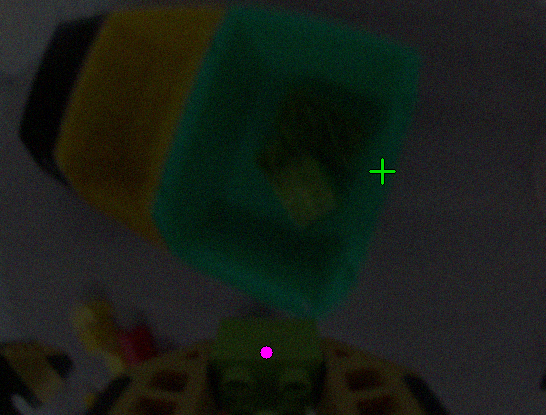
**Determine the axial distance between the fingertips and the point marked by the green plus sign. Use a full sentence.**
Moving straight along its axis, the tool tip reaches the level of the point marked by the green plus sign after 65 millimetres.

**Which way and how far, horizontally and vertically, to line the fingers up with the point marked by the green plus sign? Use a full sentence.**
To center the point marked by the green plus sign on the tool axis, the gripper moves 51 millimetres to the right and 42 millimetres up.

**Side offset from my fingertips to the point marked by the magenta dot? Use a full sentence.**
The left/right gap between the gripper fingers and the point marked by the magenta dot measures 3 millimetres to the left.

